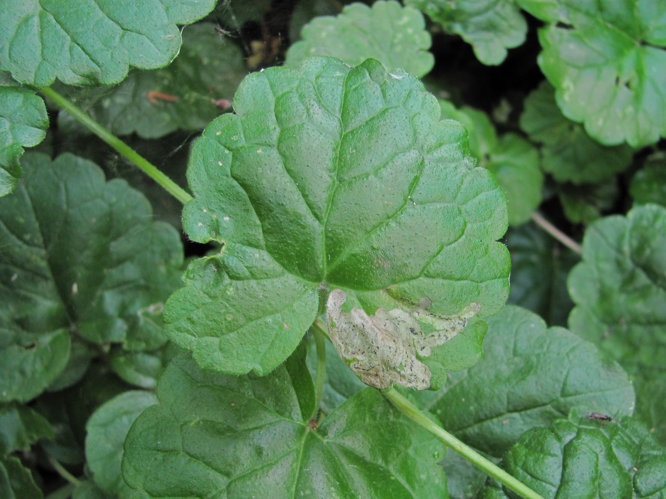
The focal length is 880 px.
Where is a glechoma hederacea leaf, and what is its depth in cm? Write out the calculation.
Pixel: (333, 214)
Opposite edges: (168, 302), (487, 172)
Apparent size = sqrt((487 - 168)^2 + (302 - 172)^2) = 344 px
Real size: about 3.1 cm
Distance from the camera = focal length * real size / apparent size = 880 * 3.1 / 344 = 7.9 cm
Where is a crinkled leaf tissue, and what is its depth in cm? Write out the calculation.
Pixel: (390, 340)
Opposite edges: (331, 340), (459, 332)
Apparent size = sqrt((459 - 331)^2 + (340 - 332)^2) = 128 px
Real size: about 1.2 cm
Distance from the camera = focal length * real size / apparent size = 880 * 1.2 / 128 = 8.2 cm
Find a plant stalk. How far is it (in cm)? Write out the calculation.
Pixel: (119, 146)
Opposite edges: (41, 89), (189, 199)
Apparent size = sqrt((189 - 41)^2 + (199 - 89)^2) = 184 px
Real size: about 1.9 cm
Distance from the camera = focal length * real size / apparent size = 880 * 1.9 / 184 = 9.1 cm
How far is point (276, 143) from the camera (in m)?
0.080
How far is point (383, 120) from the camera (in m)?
0.081
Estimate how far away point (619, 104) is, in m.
0.119
